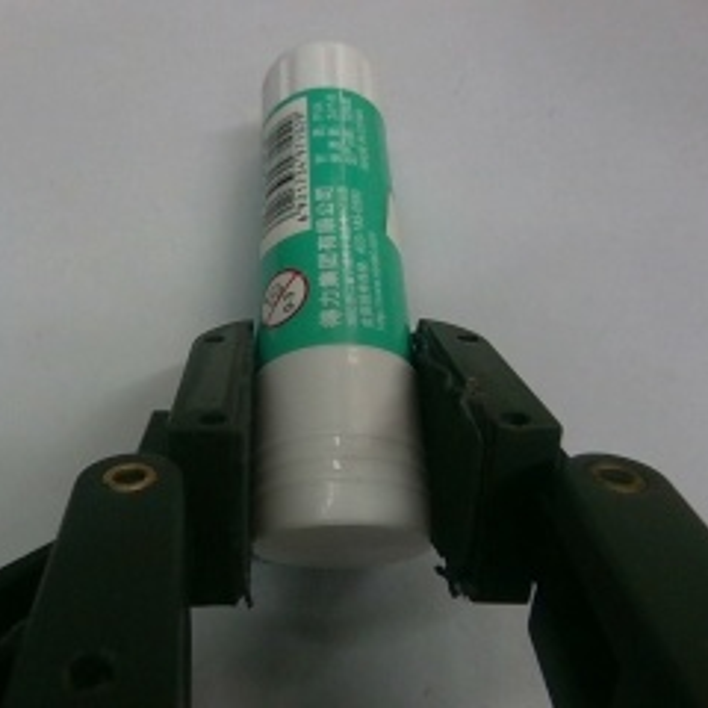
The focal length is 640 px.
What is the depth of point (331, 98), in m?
0.10
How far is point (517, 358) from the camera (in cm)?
12.1
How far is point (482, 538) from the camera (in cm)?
7.1
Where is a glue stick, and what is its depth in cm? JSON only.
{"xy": [337, 491], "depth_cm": 7.4}
